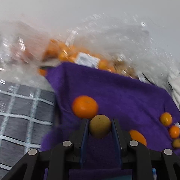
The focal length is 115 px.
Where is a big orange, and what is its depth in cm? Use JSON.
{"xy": [84, 106], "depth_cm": 17.1}
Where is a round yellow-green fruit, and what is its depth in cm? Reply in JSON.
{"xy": [100, 128], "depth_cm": 10.7}
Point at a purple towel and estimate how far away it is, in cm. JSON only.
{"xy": [120, 93], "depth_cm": 27.6}
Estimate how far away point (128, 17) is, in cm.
30.6
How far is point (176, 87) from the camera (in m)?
0.381
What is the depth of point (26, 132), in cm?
12.8
